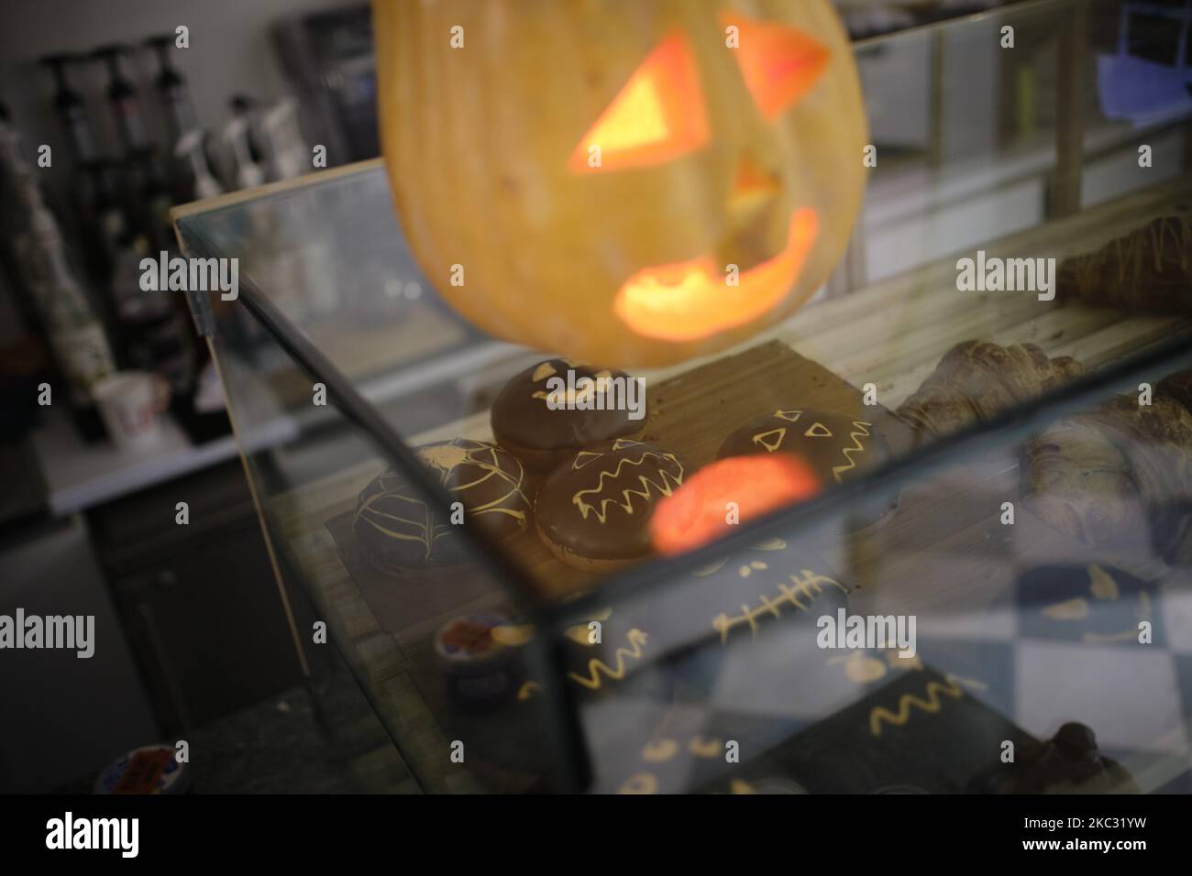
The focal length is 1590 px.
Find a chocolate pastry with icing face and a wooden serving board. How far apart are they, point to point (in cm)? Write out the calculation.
Chocolate pastry with icing face: at (814, 443), depth ≈ 101.6 cm
Wooden serving board: at (670, 427), depth ≈ 108.7 cm
Offset across the image ≈ 8.9 cm
Depth offset = 108.7 − 101.6 = 7.1 cm
Distance = √(offset across the image² + depth offset²) = √(8.9² + 7.1²) = 11.4 cm
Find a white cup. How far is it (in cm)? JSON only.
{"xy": [131, 405], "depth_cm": 176.7}
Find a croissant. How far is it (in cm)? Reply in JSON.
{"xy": [981, 384], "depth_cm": 100.9}
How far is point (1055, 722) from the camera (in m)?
0.948
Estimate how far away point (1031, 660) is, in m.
0.976
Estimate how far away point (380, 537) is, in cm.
100.1
